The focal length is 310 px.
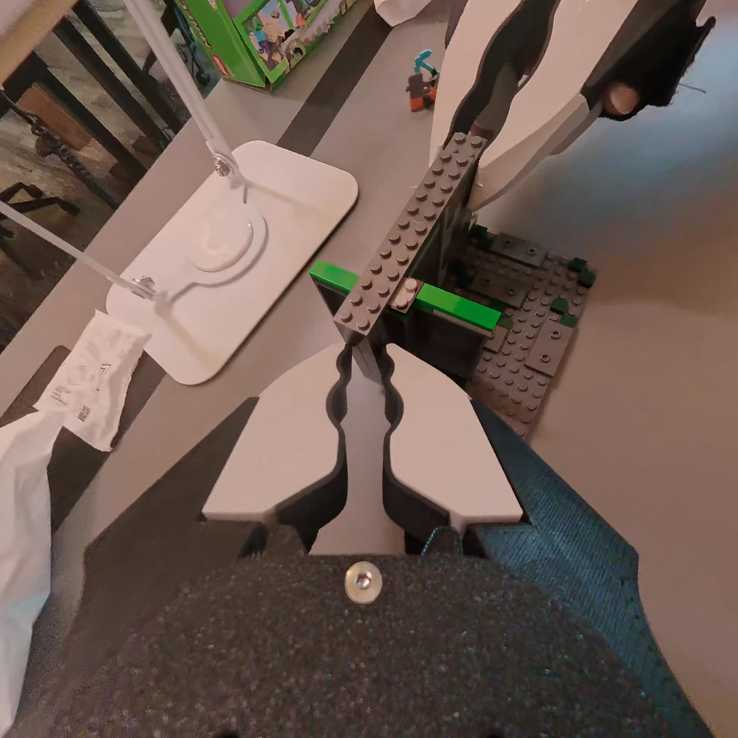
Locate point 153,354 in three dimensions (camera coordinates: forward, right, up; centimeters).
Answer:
(25.9, -18.1, 1.2)

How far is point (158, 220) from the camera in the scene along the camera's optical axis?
32.1 centimetres

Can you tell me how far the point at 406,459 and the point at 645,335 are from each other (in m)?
0.188

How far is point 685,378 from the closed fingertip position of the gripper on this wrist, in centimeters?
17.6

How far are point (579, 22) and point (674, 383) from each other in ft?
0.561

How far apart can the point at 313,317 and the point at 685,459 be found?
235mm

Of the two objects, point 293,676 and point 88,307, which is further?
point 88,307

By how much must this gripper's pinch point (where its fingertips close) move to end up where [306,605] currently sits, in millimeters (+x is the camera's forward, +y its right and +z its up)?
(-98, -8, -44)

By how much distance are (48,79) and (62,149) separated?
37.9 centimetres

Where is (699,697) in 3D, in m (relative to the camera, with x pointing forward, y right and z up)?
(0.132, 0.140, -0.139)

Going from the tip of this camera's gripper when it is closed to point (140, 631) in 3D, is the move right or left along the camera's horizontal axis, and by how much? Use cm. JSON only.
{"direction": "left", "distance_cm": 3.1}

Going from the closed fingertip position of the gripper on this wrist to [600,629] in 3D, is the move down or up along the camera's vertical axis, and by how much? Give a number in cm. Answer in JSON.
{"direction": "down", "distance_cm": 4.9}

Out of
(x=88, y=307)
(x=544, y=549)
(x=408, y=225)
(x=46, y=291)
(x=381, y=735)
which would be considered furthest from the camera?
(x=46, y=291)

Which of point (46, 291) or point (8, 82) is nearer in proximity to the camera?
point (8, 82)

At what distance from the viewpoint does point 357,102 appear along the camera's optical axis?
30.5 centimetres

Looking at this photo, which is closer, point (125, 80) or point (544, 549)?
point (544, 549)

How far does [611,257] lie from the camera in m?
0.198

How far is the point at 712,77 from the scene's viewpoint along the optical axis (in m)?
0.220

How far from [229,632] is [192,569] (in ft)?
0.049

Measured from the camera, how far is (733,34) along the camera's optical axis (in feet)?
0.741

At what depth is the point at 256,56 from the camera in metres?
0.313

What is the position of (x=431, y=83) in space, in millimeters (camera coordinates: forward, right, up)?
(264, 53, 244)

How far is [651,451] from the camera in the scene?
162 mm

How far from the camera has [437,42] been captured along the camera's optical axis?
30.3cm

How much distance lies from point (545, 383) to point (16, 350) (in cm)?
47.2

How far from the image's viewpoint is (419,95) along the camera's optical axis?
0.869 ft

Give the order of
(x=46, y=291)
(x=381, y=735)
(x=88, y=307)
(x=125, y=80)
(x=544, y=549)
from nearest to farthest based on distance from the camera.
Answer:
(x=381, y=735)
(x=544, y=549)
(x=88, y=307)
(x=46, y=291)
(x=125, y=80)
